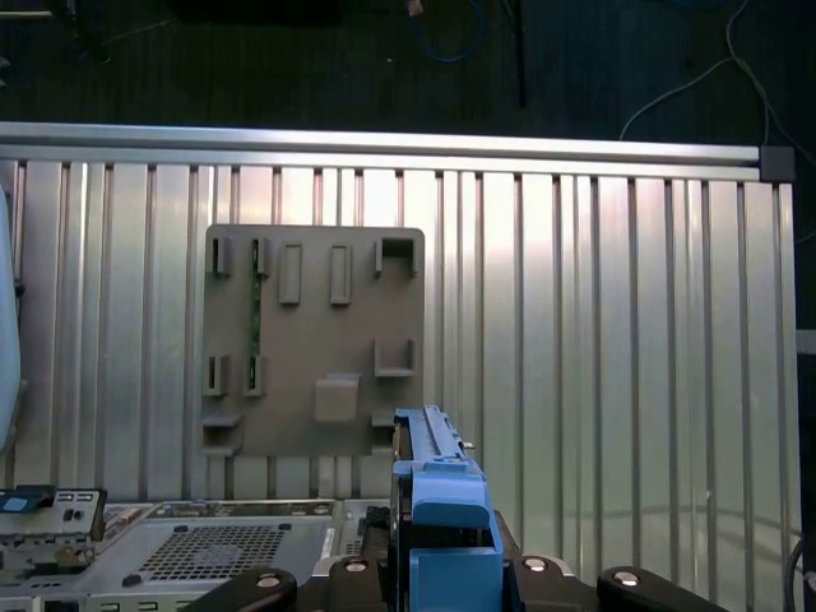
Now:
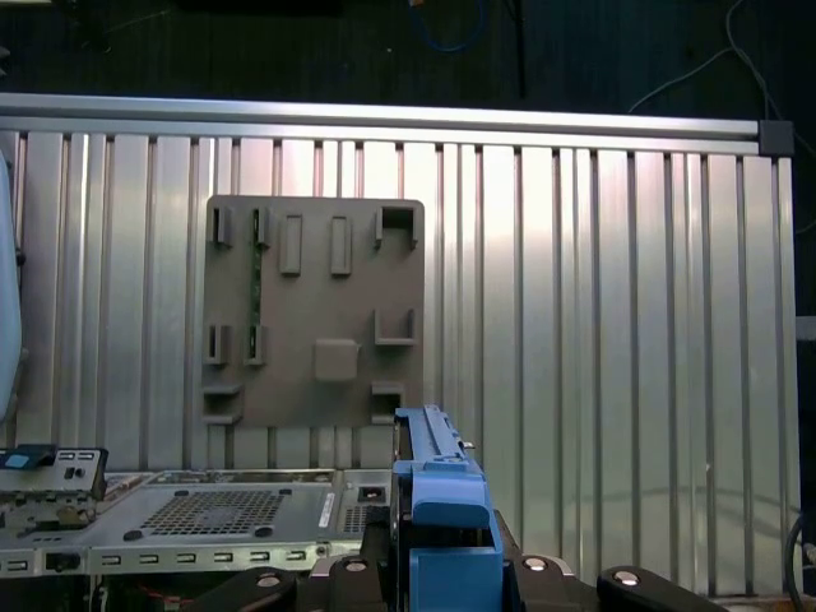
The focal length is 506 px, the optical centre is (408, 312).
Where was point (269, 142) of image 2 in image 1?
[268, 169]
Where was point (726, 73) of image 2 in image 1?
[726, 82]
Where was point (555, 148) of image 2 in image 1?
[555, 175]
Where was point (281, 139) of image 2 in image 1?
[280, 167]
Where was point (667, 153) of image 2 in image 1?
[668, 180]
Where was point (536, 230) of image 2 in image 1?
[536, 258]
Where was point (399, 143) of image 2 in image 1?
[399, 170]
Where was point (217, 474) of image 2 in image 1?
[216, 506]
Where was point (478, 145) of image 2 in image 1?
[478, 172]
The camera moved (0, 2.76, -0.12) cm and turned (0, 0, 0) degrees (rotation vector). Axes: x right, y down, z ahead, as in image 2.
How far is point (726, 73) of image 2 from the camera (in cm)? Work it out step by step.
Match in image 1: (726, 82)
Lens distortion: small
Without the rotation = (726, 82) rotated by (0, 0, 0) degrees = (726, 82)
Parallax in y = 82 − 73 = 9 px, too small to triangulate
Depth by eye ≈ 139.4 cm
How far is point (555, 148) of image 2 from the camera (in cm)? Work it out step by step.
Match in image 1: (555, 175)
Lens distortion: small
Without the rotation = (555, 175) rotated by (0, 0, 0) degrees = (555, 175)
Parallax in y = 175 − 148 = 27 px
Pixels from centre = 175 − 312 = -137 px
Depth = (focal length × move down − pixels from centre × move ahead) ÷ parallax = (506 × 2.76 − (-137) × (-0.12)) ÷ 27 = (1396.56 − 16.44) ÷ 27 = 1380.12 ÷ 27 = 51.1 cm
